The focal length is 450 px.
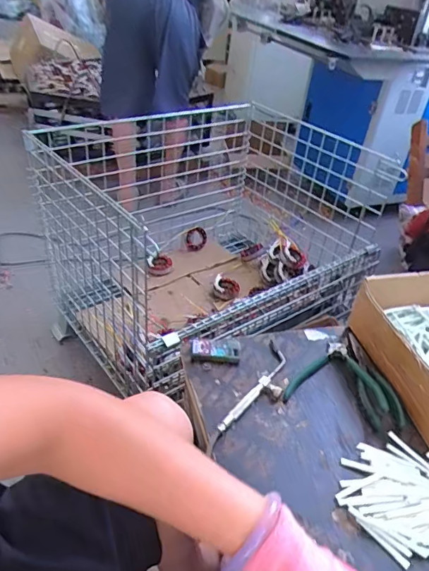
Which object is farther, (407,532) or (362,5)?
(362,5)

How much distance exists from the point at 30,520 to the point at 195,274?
1.15 m

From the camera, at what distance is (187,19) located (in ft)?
5.28

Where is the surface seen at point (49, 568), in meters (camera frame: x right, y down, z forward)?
(-0.151, 0.259, 0.412)

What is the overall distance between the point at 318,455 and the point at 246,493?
0.647ft

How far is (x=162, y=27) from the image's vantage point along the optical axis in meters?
1.56

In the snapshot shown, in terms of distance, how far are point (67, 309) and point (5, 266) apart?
493mm

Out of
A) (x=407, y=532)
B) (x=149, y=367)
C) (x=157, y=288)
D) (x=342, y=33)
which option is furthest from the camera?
(x=342, y=33)

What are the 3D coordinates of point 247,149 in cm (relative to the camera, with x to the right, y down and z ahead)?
(11.8, -48.7, 161.6)

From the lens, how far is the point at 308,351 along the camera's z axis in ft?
2.13

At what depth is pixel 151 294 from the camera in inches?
56.55

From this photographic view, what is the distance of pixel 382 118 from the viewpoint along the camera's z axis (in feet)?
6.18

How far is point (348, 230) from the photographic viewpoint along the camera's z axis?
142.3cm

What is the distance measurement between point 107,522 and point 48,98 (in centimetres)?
242.8

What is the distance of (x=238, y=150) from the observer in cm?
159.9

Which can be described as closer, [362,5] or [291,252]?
[291,252]

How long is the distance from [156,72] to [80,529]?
2.10 m

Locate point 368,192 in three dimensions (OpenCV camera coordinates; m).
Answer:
(0.443, -0.268, 1.294)

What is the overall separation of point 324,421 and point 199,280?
105.1 centimetres

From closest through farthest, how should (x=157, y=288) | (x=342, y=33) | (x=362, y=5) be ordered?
1. (x=157, y=288)
2. (x=342, y=33)
3. (x=362, y=5)

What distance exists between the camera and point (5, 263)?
1.71m

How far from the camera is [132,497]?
339mm
